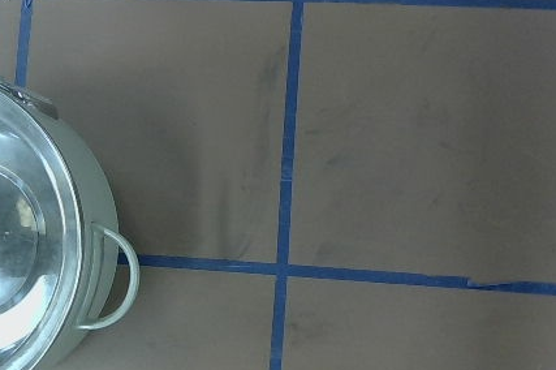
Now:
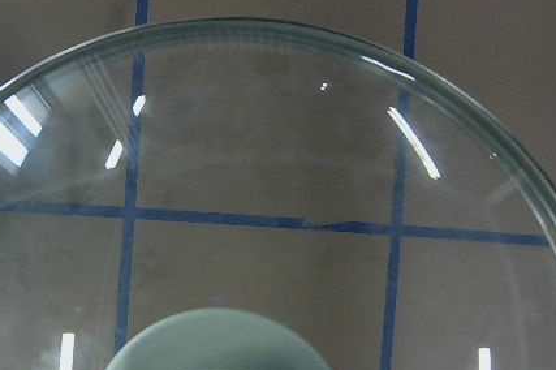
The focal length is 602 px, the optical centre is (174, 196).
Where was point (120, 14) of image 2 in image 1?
[272, 73]
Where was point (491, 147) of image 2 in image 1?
out of view
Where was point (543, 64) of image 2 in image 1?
out of view
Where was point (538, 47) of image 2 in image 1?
out of view
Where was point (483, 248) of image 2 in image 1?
out of view
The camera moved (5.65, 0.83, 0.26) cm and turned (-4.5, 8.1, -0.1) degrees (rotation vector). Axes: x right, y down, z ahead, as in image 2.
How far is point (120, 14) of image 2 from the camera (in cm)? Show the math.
In image 1: (272, 73)
Lens distortion: small
Corrected for the turn = (272, 73) rotated by (4.5, -8.1, 0.1) degrees = (187, 25)
Disparity in x = 187 - 120 = 67 px
Pixels from centre = 187 - 174 = 13 px
Depth = (focal length × move right - pixels from centre × move ahead) / disparity = (602 × 5.65 - 13 × 0.26) / 67 = (3401.3 - 3.38) / 67 = 3397.92 / 67 = 50.7 cm
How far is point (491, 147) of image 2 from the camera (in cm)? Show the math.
In image 1: out of view, so can't triangulate
Depth by eye ≈ 19.0 cm
